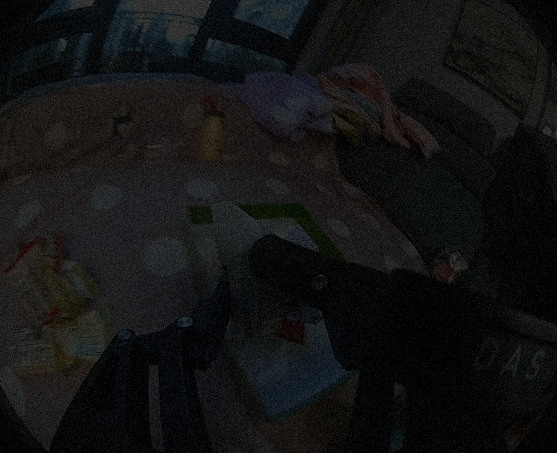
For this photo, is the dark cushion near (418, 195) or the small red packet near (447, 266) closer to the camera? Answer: the small red packet
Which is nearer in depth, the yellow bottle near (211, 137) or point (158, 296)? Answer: point (158, 296)
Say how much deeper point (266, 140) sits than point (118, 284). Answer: 416 mm
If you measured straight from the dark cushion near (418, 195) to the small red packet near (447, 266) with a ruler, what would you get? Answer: 282 mm
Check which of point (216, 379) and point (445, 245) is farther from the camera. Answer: point (445, 245)
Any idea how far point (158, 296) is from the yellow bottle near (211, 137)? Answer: 426 mm
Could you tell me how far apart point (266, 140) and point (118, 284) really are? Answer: 568 mm
